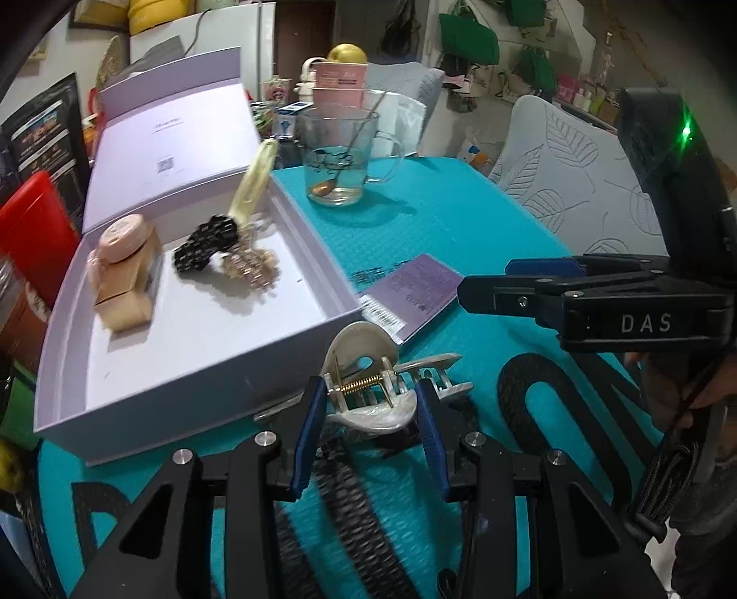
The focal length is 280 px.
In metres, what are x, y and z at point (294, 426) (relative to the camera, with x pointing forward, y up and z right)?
(0.082, -0.037, -0.023)

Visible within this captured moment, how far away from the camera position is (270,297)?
0.692 ft

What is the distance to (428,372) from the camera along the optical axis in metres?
0.158

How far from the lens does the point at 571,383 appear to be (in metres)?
0.181

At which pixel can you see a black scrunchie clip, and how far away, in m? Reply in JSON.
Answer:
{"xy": [205, 244], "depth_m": 0.185}

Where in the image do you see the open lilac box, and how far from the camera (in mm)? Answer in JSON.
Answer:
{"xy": [194, 392], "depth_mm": 115}

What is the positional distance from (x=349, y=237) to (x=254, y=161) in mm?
125

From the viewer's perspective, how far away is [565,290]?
0.089 meters

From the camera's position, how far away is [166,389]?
0.339ft

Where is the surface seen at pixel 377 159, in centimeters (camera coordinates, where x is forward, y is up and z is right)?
(40.9, 24.5, 1.8)

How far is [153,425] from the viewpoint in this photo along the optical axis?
113 mm

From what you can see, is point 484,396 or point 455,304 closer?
point 484,396

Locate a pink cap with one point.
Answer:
(124, 237)

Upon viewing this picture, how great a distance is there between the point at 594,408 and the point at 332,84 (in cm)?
49.2

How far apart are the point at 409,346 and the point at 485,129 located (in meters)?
2.311

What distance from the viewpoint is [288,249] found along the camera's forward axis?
24.5 cm

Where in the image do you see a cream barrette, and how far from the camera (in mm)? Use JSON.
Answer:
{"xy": [256, 180], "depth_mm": 235}

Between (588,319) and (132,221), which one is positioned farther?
(132,221)

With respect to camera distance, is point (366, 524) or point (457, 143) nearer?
point (366, 524)

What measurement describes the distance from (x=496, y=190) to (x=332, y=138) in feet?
0.904

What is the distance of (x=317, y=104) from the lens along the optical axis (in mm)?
343
